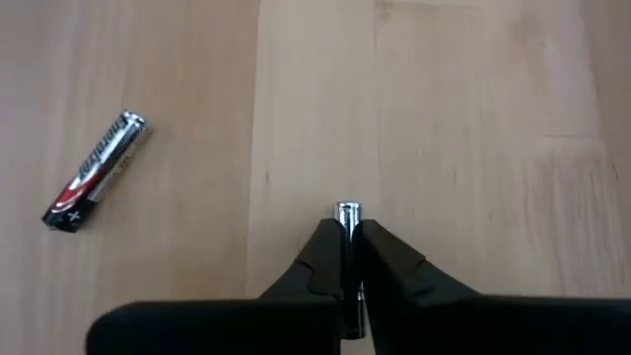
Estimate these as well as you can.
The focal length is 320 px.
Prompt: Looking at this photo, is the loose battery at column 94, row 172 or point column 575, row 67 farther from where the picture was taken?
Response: Point column 575, row 67, I'd say.

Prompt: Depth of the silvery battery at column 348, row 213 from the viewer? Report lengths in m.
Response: Estimated at 0.099 m.

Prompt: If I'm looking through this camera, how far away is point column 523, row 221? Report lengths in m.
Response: Approximately 0.106 m.

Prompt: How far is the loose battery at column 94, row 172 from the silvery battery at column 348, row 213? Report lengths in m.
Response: Straight line: 0.079 m.

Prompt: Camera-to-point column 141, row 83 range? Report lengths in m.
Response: 0.104 m, roughly.

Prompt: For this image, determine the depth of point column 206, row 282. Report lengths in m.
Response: The camera is 0.095 m from point column 206, row 282.

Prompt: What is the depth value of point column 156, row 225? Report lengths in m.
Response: It's about 0.096 m away.

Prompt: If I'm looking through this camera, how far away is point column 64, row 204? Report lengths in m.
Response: The depth is 0.094 m.

